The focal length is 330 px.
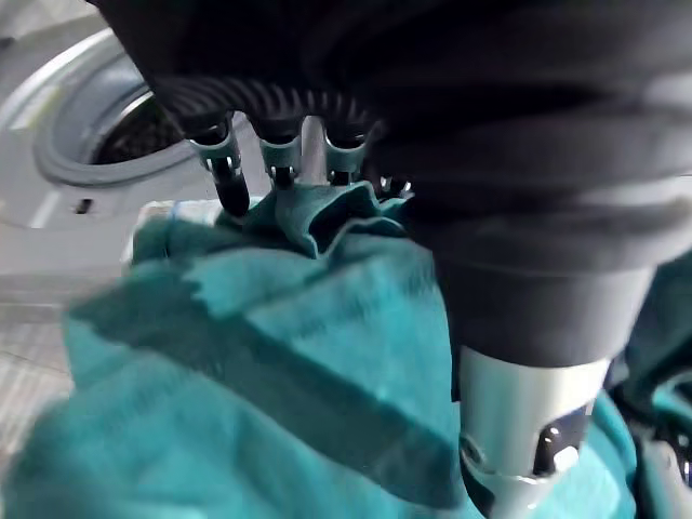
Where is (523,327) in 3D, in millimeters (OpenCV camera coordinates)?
(34, 11, 64)

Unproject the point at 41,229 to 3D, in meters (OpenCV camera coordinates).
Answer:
(-0.277, -0.036, 0.290)

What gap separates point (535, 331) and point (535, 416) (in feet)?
0.075

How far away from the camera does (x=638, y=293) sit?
60 mm

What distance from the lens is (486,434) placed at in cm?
8.0

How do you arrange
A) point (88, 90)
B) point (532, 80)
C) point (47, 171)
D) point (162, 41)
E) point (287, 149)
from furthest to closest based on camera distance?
point (88, 90)
point (47, 171)
point (287, 149)
point (162, 41)
point (532, 80)

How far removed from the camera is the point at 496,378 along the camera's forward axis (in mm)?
73

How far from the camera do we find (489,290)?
0.209ft

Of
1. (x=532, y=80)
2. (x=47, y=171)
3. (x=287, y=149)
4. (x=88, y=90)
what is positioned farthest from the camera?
(x=88, y=90)

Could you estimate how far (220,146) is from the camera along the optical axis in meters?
0.135

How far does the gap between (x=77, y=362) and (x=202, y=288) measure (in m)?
0.057

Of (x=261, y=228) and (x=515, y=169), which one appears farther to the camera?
(x=261, y=228)

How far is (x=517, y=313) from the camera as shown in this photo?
6.3cm

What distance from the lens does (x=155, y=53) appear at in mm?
69

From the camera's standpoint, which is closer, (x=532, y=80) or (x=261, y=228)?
(x=532, y=80)

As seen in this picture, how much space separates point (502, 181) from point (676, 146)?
0.024 meters

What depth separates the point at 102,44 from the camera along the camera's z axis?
0.496 m

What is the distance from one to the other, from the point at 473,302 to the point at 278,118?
67 millimetres

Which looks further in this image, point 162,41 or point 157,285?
point 157,285

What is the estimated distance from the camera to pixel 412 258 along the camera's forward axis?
14.0cm

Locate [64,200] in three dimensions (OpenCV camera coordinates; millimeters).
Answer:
(-268, -65, 303)

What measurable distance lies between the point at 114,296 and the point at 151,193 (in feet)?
0.489

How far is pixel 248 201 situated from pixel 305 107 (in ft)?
0.323
